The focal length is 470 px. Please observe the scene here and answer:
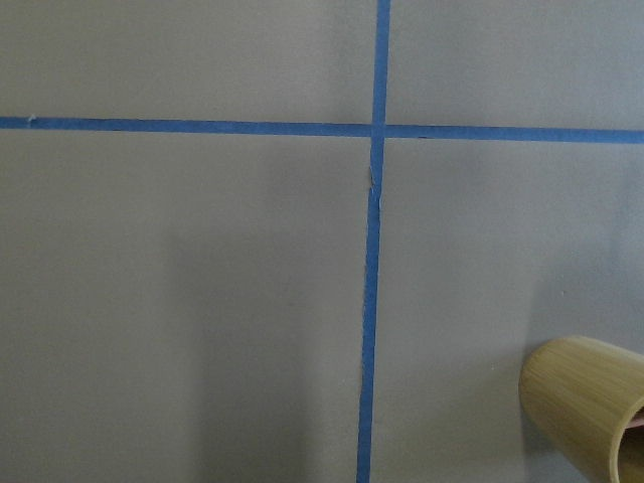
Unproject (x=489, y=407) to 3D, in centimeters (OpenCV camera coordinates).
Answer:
(12.6, 12.7, 35.3)

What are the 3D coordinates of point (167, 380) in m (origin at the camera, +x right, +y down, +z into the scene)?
(-0.124, 0.112, 0.370)

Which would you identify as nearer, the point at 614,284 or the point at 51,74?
the point at 614,284

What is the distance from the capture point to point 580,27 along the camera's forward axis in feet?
1.163

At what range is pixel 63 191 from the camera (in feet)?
1.244

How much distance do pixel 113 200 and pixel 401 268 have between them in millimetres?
237

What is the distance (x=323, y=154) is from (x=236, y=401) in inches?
8.12

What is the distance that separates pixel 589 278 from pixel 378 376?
0.175 m

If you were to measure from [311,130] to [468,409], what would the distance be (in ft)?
0.809

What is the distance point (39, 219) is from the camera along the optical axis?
380 mm

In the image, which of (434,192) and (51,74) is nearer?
(434,192)

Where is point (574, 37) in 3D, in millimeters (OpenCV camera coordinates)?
(192, -155, 355)

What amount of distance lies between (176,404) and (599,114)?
0.397 meters

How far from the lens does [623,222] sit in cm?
34.9

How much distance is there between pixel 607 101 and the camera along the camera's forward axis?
352mm

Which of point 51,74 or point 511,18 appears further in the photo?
point 51,74

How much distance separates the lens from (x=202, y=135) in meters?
0.372

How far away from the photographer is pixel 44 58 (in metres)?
0.383

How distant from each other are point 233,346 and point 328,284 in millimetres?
90

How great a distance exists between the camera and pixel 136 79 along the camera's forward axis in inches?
14.84

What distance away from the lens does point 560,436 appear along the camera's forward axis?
0.279 m
